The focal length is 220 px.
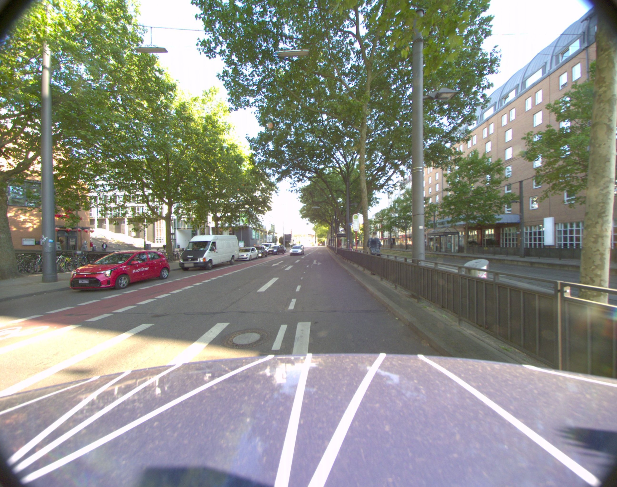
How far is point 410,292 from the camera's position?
5322 mm

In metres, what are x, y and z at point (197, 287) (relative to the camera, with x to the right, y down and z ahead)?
(-4.68, 1.74, 9.07)

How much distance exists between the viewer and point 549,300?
205cm

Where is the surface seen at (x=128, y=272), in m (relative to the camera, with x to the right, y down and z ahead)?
(-7.29, 1.06, 8.72)

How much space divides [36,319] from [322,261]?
16242mm

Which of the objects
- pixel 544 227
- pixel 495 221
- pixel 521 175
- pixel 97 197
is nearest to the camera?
pixel 97 197

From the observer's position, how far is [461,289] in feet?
10.9

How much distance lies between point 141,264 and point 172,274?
4.33 metres

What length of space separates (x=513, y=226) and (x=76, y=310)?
46.2m

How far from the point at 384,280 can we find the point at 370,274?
1.70 metres

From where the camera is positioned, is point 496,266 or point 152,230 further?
point 152,230

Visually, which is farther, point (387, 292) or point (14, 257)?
point (14, 257)

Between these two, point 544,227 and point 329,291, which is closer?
point 329,291

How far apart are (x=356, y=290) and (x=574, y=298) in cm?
645

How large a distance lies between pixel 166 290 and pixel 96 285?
6.82 ft

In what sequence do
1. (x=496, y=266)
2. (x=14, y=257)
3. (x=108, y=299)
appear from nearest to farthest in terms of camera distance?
(x=108, y=299)
(x=14, y=257)
(x=496, y=266)

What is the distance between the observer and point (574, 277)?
10036 mm

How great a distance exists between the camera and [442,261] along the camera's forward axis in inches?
757

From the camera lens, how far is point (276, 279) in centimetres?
1037

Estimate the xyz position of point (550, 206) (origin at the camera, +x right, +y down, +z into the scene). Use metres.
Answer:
(30.30, -5.02, 27.29)

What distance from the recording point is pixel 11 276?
1056 cm

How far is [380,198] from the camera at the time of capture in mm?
43843

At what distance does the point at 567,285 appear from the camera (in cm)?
830
